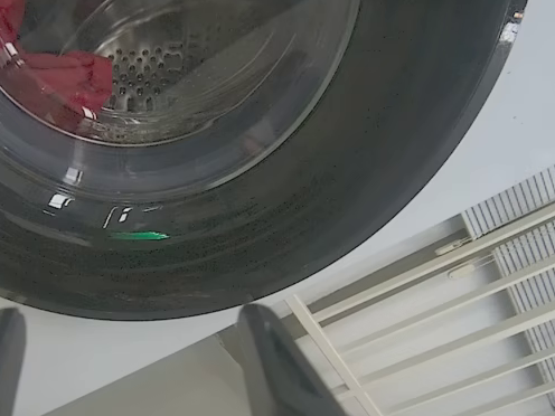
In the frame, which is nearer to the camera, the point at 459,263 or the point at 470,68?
the point at 470,68

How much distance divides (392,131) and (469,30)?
73mm

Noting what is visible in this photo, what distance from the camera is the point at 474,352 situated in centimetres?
205.2

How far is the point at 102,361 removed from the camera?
0.535 metres

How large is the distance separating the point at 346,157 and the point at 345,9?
10.1 cm

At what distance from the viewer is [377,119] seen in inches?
16.16

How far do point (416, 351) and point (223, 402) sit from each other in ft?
2.873

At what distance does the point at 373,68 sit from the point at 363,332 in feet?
5.505

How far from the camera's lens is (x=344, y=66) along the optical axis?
1.332 ft

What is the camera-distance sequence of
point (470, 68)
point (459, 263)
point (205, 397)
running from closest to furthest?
1. point (470, 68)
2. point (205, 397)
3. point (459, 263)

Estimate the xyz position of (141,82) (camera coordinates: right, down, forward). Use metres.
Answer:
(-0.114, -0.108, 0.468)

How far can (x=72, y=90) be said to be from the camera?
0.462 metres

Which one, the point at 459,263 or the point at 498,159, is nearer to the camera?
the point at 498,159

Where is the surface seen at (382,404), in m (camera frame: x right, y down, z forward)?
(0.388, 0.739, 2.120)

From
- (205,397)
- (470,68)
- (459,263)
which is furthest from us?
(459,263)

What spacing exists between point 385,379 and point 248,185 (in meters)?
1.798

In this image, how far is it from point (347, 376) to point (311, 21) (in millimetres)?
1562

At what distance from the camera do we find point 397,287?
1.922 meters

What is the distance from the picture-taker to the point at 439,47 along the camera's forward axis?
38.9 cm

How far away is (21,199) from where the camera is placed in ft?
1.320

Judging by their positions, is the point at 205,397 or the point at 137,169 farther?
the point at 205,397

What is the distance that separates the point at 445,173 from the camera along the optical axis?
49.4 cm

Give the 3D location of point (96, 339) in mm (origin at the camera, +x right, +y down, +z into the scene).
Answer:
(-177, 132, 515)
